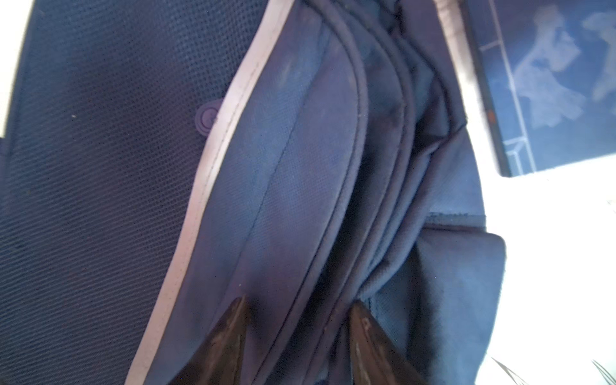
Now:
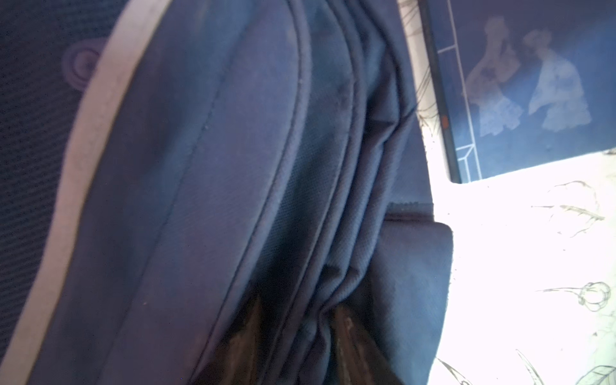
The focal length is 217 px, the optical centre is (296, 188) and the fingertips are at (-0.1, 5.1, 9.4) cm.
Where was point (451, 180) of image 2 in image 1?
[501, 174]
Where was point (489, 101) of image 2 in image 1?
[542, 92]
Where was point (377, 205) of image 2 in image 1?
[419, 206]
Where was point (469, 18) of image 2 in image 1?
[515, 13]
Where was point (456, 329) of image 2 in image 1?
[511, 329]
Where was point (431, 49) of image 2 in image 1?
[473, 48]
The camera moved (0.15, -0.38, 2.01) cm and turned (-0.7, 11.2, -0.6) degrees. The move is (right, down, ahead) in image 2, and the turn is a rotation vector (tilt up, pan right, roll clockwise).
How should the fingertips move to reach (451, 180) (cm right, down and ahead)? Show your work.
Match in image 1: (501, 174)
Lens distortion: small
With the camera's turn undone = (501, 174) rotated by (0.7, -11.2, 0.6) degrees = (433, 175)
Parallax in x = 433 - 451 = -18 px
Pixels from centre = 433 - 296 = 137 px
Depth = (focal length * move right - pixels from centre * move ahead) / parallax = (217 * 0.15 - 137 * 2.01) / (-18) = (32.55 - 275.37) / (-18) = -242.82 / (-18) = 13.5 cm
Right of the camera = (x - centre x) * depth / focal length = (451 - 296) * 13.5 / 217 = 9.6 cm
Down from the camera = (y - centre y) * depth / focal length = (180 - 188) * 13.5 / 217 = -0.5 cm
From the fingertips = (right, down, depth) - fingertips = (9.6, -0.5, 13.5) - (-0.1, 5.1, 9.4) = (9.7, -5.6, 4.1) cm
Would closing now pinch that exact spot? no
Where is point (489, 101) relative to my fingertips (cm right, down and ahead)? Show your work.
Match in image 1: (542, 92)
Lens distortion: small
With the camera's turn undone = (542, 92) rotated by (0.7, -11.2, 0.6) degrees = (463, 107)
Parallax in x = 463 - 489 = -26 px
Pixels from centre = 463 - 296 = 167 px
Depth = (focal length * move right - pixels from centre * move ahead) / parallax = (217 * 0.15 - 167 * 2.01) / (-26) = (32.55 - 335.67) / (-26) = -303.12 / (-26) = 11.7 cm
Right of the camera: about 10.5 cm
Down from the camera: about -4.4 cm
From the fingertips = (right, down, depth) - fingertips = (10.5, -4.4, 11.7) - (-0.1, 5.1, 9.4) = (10.6, -9.5, 2.3) cm
Would closing now pinch that exact spot? no
